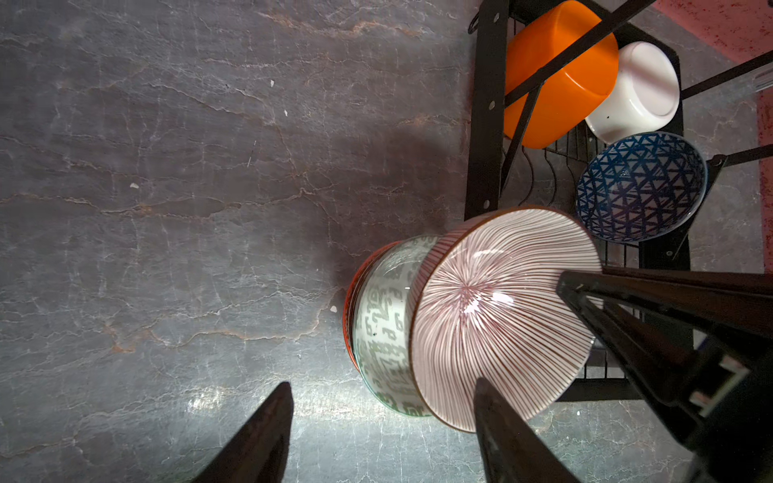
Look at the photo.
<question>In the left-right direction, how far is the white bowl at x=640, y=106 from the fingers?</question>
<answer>Best guess: 29.3 cm right.</answer>
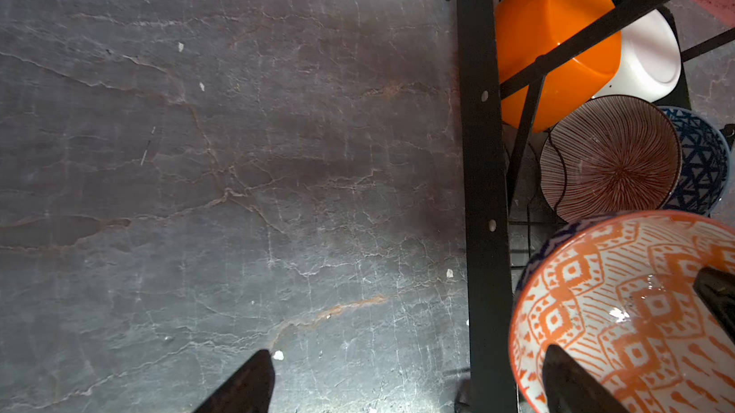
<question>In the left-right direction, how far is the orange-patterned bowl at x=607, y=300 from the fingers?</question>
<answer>Best guess: 12.0 cm right.</answer>
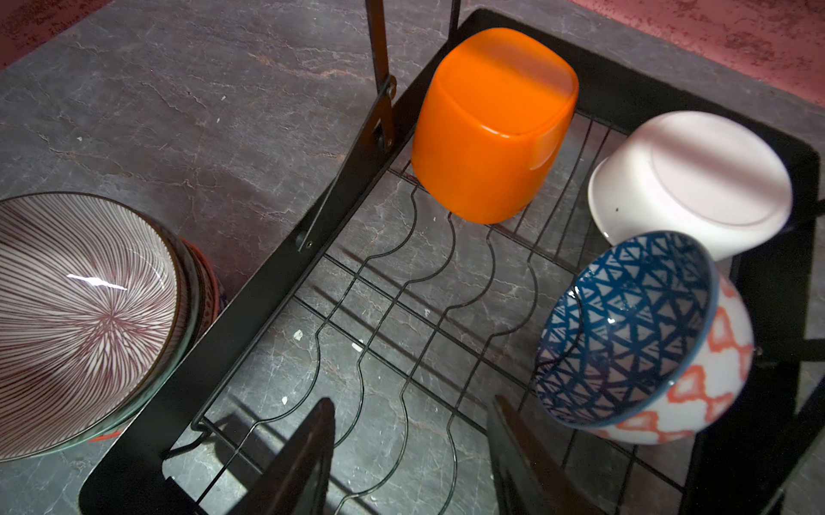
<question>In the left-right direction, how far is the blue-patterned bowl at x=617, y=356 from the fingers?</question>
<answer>Best guess: 14.2 cm right.</answer>
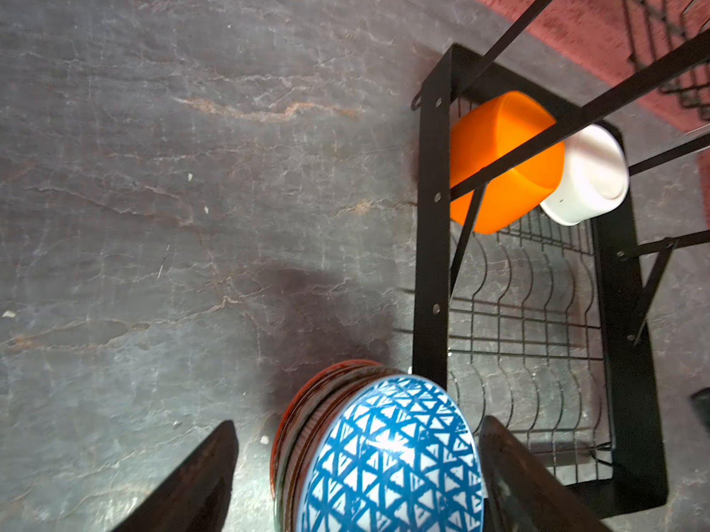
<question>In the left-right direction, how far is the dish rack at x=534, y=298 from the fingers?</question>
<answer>Best guess: 20.5 cm right.</answer>
